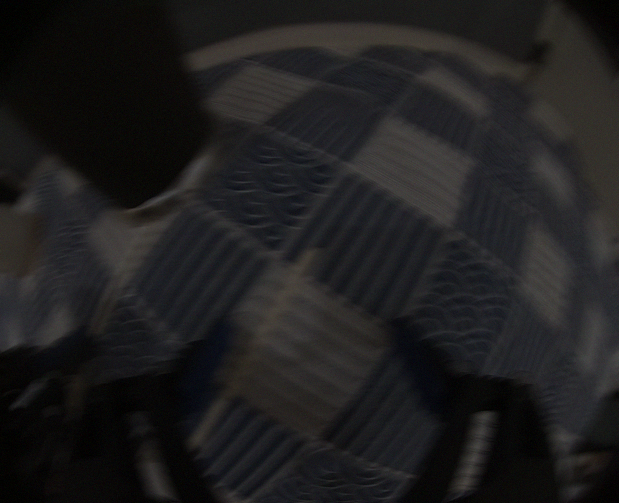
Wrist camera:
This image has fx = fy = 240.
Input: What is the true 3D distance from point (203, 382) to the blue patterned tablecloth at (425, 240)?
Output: 13.7 cm
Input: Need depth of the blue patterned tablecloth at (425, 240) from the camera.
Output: 13.1 cm
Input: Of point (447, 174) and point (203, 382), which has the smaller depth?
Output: point (203, 382)
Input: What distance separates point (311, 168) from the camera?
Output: 14.4 cm
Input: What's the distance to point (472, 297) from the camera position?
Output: 12.1 cm
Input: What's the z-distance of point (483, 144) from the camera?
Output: 15.4 cm
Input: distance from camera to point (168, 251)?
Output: 13.1 cm
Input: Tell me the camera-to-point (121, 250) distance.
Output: 13.1 cm
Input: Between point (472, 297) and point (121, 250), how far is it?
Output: 23.6 cm
